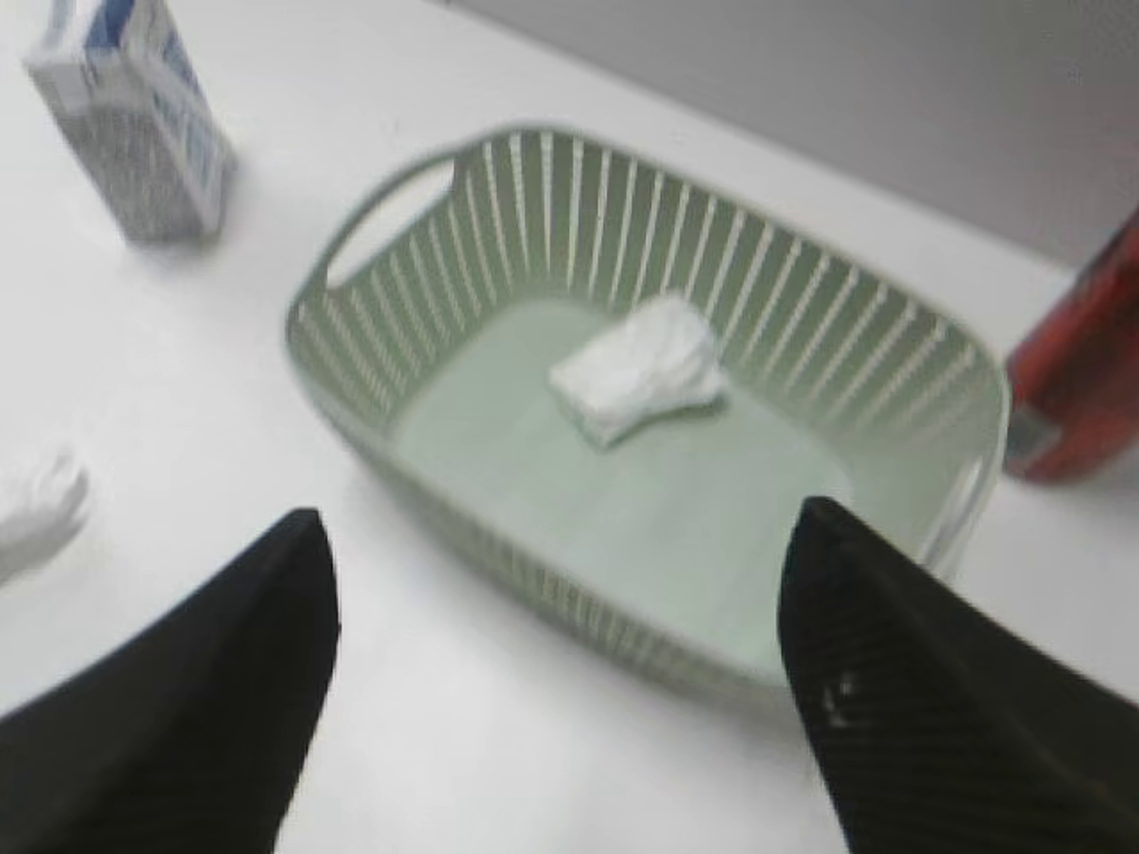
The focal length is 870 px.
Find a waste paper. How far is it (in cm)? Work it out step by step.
Position in the image: (638, 365)
Endpoints: (578, 421), (712, 330)
Span in pixels = sqrt((712 - 578)^2 + (421 - 330)^2) = 162 px
Actual span: about 6.3 cm
Depth = focal length * actual span / span in pixels = 870 * 6.3 / 162 = 33.8 cm
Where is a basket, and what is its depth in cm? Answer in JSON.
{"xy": [928, 402], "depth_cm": 29.1}
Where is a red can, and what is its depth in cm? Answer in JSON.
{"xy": [1081, 358], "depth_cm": 29.3}
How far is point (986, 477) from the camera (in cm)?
24.2
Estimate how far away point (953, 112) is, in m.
0.36
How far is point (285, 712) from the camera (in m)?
0.10
